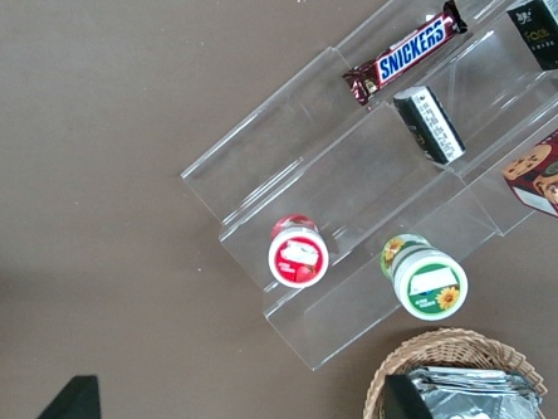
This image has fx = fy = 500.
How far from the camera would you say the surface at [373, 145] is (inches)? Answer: 22.8 inches.
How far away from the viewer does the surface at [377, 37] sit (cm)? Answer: 55.2 centimetres.
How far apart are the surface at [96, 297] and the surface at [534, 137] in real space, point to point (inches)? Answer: 20.5 inches.
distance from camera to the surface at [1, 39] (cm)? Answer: 55.1 centimetres.
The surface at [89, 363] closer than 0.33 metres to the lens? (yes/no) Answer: No.
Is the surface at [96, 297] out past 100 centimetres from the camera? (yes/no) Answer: No.
